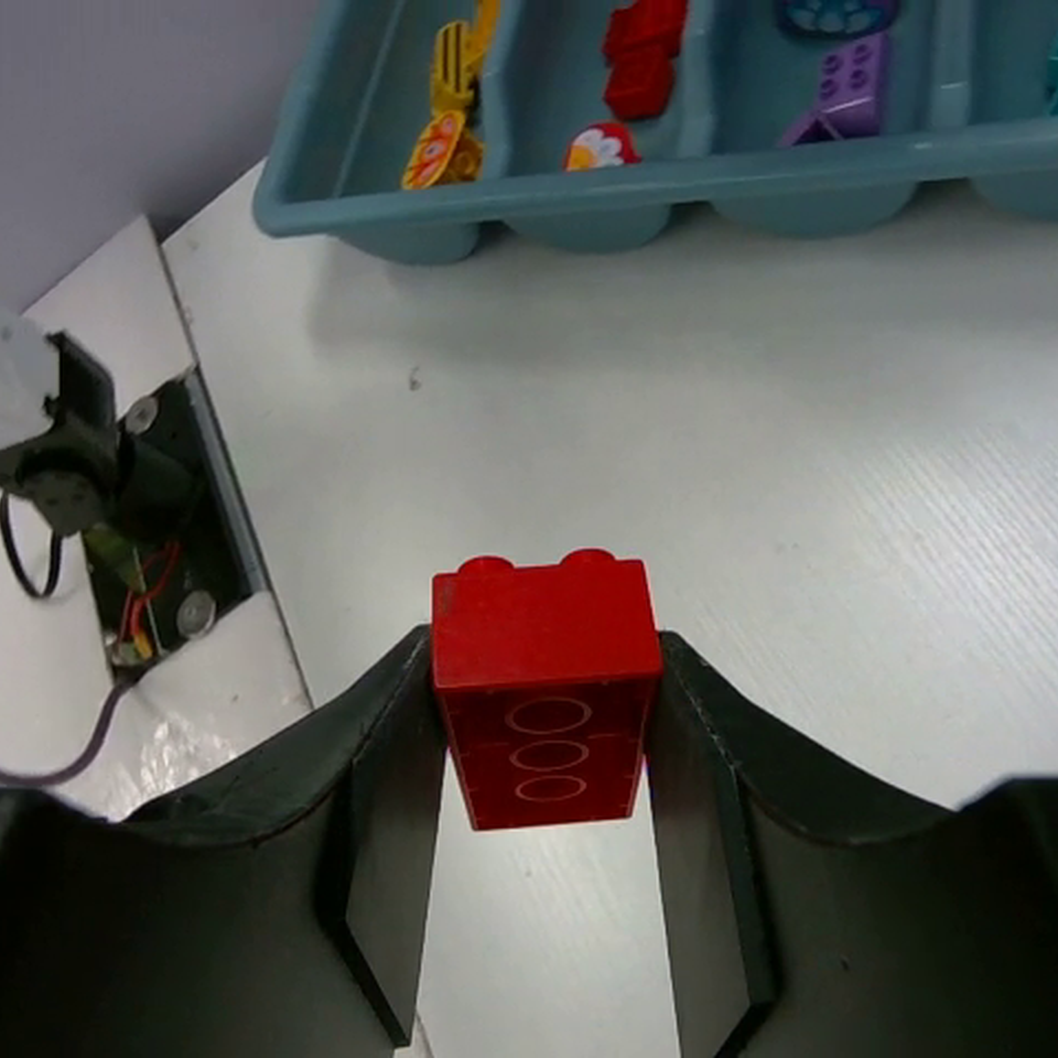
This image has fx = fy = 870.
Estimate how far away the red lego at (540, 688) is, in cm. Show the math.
Physical size ≈ 3.1 cm
Endpoints: (437, 697), (657, 680)
Size in pixels = √((657 - 437)² + (697 - 680)²) = 221 px
Depth = focal length · physical size / size in pixels = 870 · 3.1 / 221 = 12.2 cm
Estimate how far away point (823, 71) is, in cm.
46.1
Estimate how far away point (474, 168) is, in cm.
54.6
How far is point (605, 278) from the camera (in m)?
0.504
